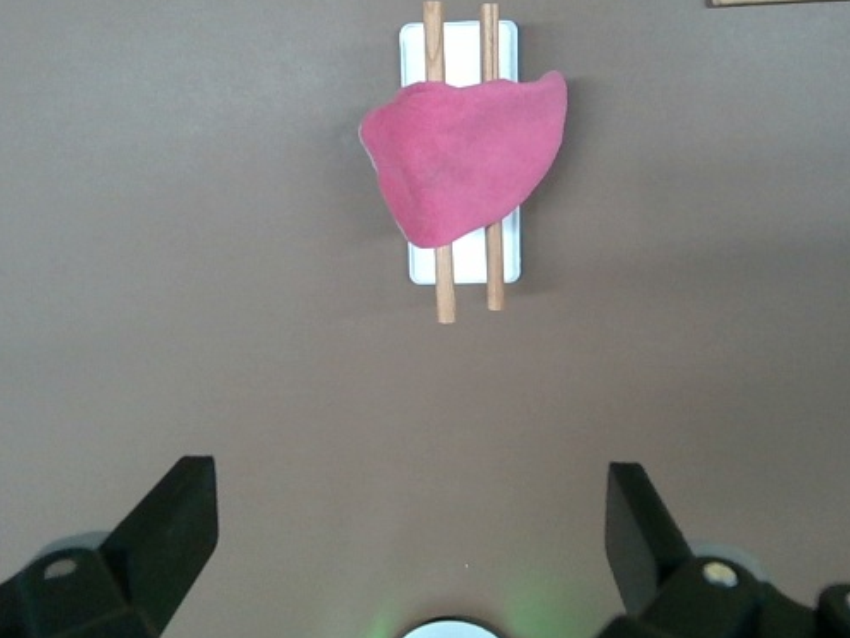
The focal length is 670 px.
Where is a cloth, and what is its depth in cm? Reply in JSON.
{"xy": [458, 155], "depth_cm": 49.3}
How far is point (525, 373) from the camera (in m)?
0.662
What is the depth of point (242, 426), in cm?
67.8
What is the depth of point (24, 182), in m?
0.632
